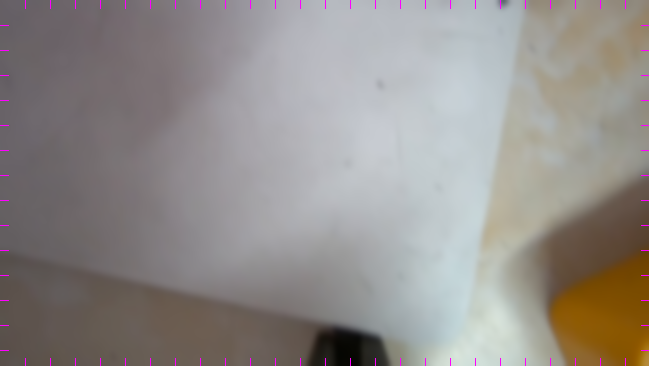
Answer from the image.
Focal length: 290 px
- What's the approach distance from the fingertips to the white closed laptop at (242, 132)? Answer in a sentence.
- That'd be 2.0 cm.
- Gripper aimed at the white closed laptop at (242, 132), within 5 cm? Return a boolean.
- False
